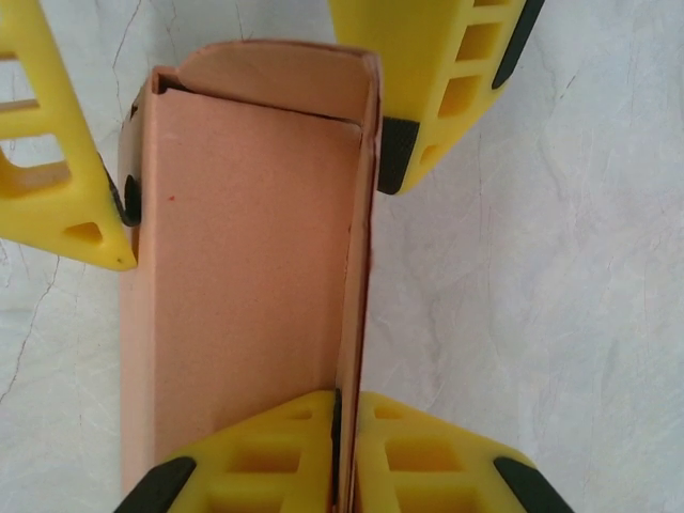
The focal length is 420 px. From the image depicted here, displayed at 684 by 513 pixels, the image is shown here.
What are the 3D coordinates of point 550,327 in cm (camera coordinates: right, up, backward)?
(13.7, -4.5, -26.7)

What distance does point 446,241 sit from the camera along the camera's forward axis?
0.226 m

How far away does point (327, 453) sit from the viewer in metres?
0.065

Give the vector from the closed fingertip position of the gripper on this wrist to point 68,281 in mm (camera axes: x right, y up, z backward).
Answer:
(-104, 26, -67)

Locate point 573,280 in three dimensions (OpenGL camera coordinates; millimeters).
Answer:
(153, -15, -270)

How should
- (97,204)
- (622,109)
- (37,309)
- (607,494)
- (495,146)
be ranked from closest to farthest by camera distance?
(97,204), (37,309), (495,146), (622,109), (607,494)

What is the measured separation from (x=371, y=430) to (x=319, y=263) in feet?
0.105

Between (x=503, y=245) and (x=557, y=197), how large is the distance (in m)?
0.050

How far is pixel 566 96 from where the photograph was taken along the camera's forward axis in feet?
0.815

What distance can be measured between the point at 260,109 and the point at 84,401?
0.152 meters

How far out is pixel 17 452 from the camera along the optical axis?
0.160 m

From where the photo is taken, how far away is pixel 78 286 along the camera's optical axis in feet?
0.528

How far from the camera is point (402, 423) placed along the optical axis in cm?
7.4

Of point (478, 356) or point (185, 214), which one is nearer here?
point (185, 214)

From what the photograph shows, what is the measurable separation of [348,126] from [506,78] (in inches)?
1.88

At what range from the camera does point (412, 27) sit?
8.9cm

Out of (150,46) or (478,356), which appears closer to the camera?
(150,46)

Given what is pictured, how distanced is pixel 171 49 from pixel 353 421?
16.0cm

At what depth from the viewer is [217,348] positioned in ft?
0.263

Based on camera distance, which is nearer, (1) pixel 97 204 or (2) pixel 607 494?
(1) pixel 97 204

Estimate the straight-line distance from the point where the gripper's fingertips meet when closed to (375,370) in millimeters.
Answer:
130

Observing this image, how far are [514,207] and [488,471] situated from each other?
21.0 cm

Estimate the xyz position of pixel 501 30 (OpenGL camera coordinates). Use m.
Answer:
(0.035, 0.048, -0.088)

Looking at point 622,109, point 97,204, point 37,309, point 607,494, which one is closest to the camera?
point 97,204

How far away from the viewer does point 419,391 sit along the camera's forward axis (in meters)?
0.232

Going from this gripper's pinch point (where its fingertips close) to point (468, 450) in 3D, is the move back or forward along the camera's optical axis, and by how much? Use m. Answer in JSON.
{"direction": "back", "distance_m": 0.028}

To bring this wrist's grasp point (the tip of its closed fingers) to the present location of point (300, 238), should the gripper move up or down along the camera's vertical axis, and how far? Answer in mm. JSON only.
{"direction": "up", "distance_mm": 39}
